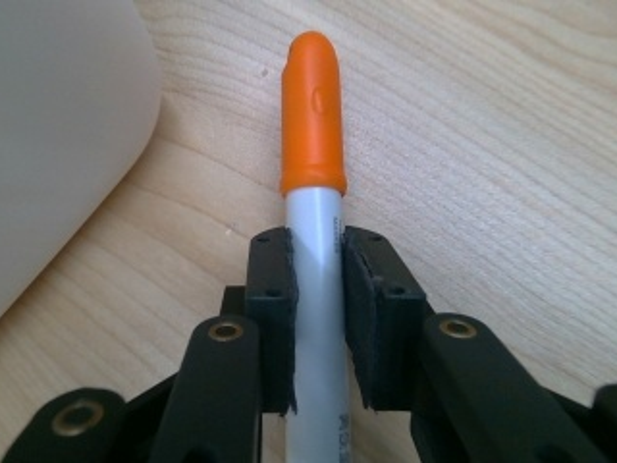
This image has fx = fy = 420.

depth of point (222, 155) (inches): 4.9
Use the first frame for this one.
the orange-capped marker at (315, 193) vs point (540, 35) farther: point (540, 35)
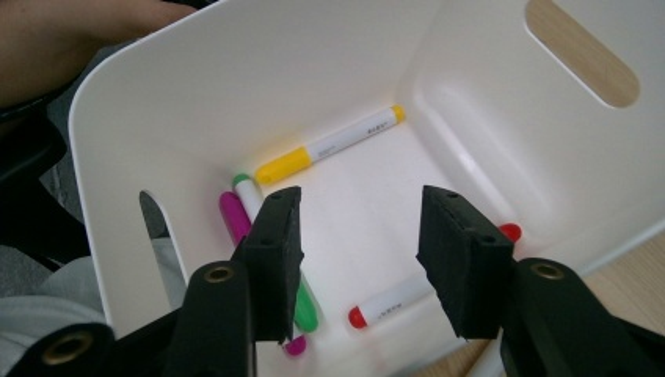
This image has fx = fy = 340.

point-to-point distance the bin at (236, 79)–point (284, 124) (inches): 2.4
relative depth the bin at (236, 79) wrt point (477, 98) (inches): -2.0
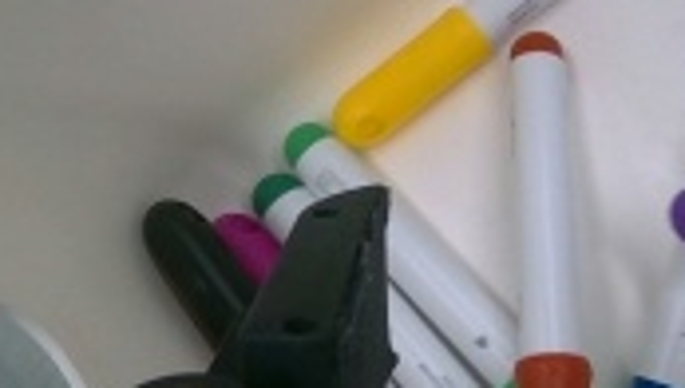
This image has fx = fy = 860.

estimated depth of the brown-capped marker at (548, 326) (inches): 8.1
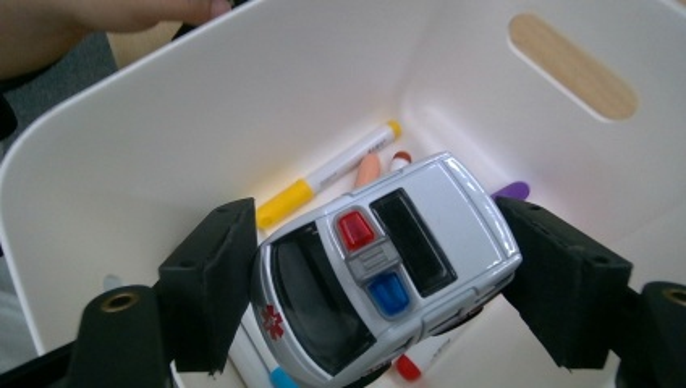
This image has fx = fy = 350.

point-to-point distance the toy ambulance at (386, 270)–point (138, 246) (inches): 6.5
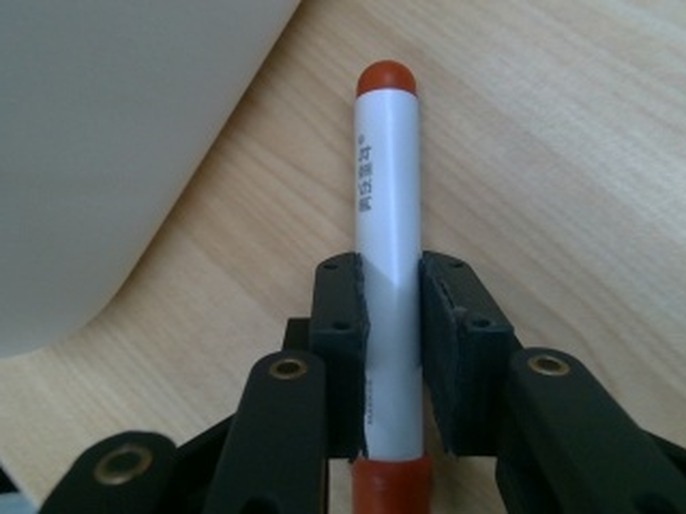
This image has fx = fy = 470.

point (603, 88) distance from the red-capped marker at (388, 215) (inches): 2.6
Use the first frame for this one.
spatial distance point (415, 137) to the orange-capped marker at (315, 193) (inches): 1.9
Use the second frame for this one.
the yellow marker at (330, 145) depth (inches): 11.1
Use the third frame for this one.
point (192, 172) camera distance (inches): 9.1
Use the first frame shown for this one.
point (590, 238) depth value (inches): 4.6
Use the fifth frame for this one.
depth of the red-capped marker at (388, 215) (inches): 3.5
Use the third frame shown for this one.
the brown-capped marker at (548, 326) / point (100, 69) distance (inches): 4.6
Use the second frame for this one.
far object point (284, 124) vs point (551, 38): point (551, 38)
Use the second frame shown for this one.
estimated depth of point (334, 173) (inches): 10.9
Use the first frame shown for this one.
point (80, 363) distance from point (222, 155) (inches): 2.8
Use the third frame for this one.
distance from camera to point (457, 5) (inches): 9.2
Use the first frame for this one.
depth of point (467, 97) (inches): 5.0
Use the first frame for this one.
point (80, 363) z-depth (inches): 4.4
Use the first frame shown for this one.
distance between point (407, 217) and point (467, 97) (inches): 1.6
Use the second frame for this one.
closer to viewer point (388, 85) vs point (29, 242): point (388, 85)
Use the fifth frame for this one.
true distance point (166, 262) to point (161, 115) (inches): 1.8
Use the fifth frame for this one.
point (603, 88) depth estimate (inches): 4.3
